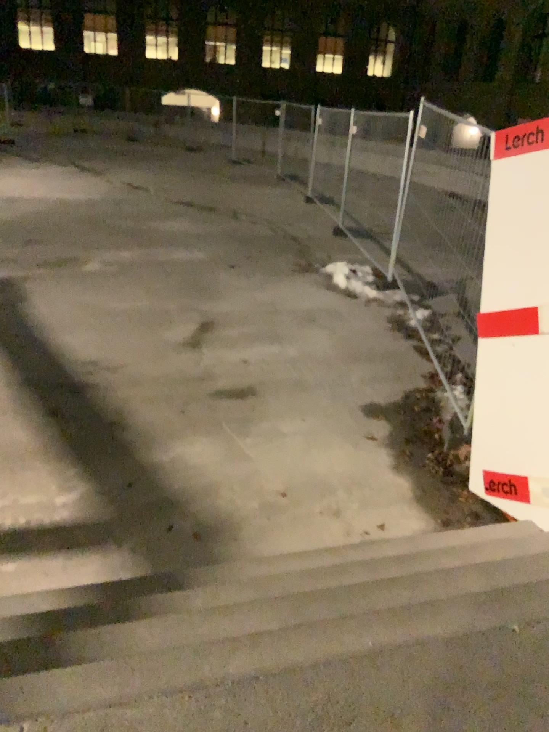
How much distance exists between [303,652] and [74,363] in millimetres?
3693

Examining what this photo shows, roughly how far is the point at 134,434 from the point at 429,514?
1966mm

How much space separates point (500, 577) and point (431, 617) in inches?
22.9

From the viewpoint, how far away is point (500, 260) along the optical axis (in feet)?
11.3

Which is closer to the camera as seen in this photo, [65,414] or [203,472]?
[203,472]

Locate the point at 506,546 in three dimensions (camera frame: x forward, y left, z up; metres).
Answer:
(2.88, -1.09, -0.88)

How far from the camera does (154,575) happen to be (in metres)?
2.80

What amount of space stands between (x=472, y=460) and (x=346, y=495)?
0.79m

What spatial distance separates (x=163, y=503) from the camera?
3.53m

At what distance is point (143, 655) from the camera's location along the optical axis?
73.9 inches

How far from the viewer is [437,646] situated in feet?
5.64

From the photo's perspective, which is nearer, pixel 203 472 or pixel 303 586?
pixel 303 586

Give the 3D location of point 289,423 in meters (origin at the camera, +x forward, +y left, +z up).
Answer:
(4.44, -0.11, -0.47)

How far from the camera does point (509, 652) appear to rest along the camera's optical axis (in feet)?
5.66

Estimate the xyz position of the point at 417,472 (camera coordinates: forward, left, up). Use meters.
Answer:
(3.97, -0.93, -0.74)

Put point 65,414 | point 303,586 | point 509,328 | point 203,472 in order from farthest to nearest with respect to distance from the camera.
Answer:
point 65,414 > point 203,472 > point 509,328 > point 303,586

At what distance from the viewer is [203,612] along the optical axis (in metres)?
2.28

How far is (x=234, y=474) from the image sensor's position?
3.84 meters

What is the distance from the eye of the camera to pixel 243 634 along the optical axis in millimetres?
1984

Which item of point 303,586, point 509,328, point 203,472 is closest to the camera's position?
point 303,586

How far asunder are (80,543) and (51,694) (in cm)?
163

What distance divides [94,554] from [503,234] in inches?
109
